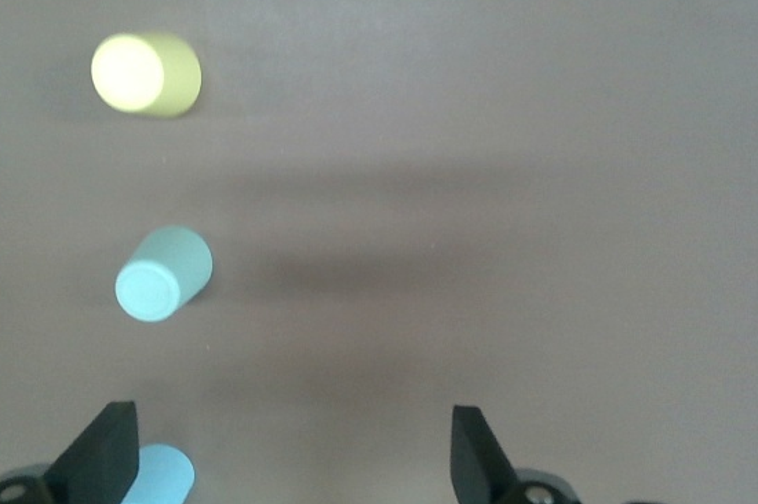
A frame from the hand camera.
Set the gripper width for the yellow cup: how wide is it? In cm, please. Round it. Spell it out. Answer: Six centimetres
Guess how far the yellow cup is from the lens. In cm, please. Round it. Spell it out. Answer: Forty-one centimetres
